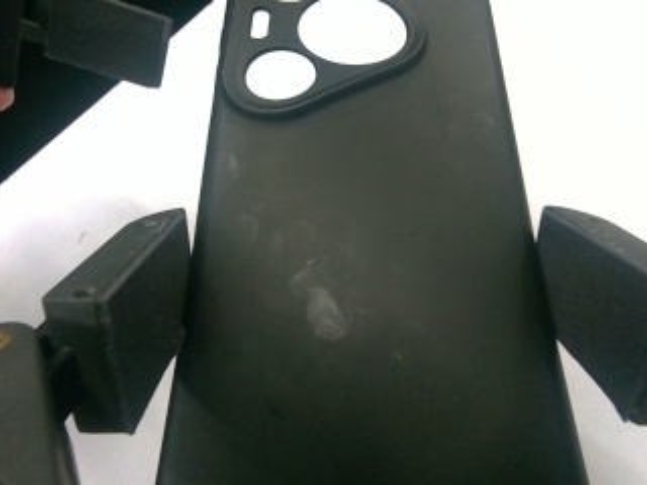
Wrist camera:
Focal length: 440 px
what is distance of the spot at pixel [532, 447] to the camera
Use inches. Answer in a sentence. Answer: The spot at pixel [532, 447] lies at roughly 2.7 in from the camera.
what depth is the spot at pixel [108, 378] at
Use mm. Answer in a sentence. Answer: From the viewpoint of this photo, the spot at pixel [108, 378] is 63 mm away.
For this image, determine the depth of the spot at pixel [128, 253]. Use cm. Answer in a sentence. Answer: In camera coordinates, the spot at pixel [128, 253] has a depth of 6.9 cm.
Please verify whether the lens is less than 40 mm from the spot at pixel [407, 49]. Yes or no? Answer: No
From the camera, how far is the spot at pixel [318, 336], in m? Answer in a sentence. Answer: The spot at pixel [318, 336] is at a depth of 0.077 m.
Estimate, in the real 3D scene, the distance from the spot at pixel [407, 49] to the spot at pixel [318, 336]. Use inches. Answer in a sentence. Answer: Measured in 3D, the distance from the spot at pixel [407, 49] to the spot at pixel [318, 336] is 2.8 in.
